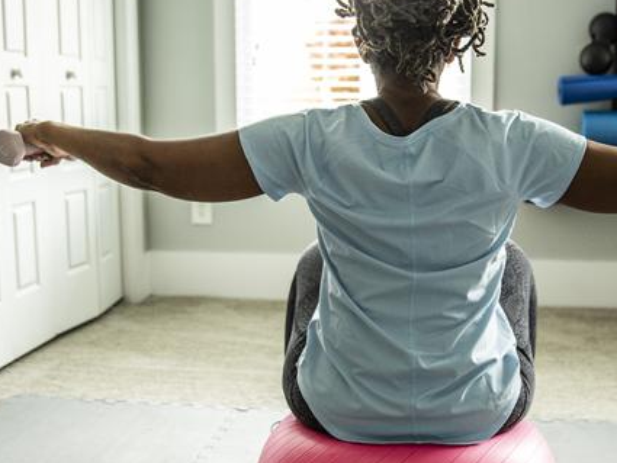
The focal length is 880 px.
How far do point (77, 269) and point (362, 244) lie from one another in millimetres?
2272

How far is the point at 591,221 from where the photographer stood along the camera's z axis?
3687mm

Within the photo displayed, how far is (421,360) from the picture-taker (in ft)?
4.49

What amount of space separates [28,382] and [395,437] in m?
1.68

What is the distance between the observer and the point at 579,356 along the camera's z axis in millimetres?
2976

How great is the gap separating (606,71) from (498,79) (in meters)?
0.44

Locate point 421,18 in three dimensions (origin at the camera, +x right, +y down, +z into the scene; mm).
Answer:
(174, -326, 1342)

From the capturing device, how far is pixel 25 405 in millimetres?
2533

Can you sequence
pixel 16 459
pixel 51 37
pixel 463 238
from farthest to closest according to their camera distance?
pixel 51 37, pixel 16 459, pixel 463 238

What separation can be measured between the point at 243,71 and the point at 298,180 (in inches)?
98.4

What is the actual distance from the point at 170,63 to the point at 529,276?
253cm

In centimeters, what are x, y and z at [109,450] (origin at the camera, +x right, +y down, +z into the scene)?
(-49, 54, 221)

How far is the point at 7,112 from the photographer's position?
290cm

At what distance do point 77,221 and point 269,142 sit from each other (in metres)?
2.21

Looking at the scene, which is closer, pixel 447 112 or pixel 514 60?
pixel 447 112

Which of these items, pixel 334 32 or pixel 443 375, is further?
pixel 334 32

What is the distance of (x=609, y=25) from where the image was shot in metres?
3.45

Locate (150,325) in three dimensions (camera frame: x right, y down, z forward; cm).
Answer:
(-61, 37, 345)

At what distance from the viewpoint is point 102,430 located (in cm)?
235

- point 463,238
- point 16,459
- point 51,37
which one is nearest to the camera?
point 463,238

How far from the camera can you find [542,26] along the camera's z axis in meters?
3.62

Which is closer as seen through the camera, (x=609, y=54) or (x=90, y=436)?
(x=90, y=436)

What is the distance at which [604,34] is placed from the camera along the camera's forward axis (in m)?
3.46
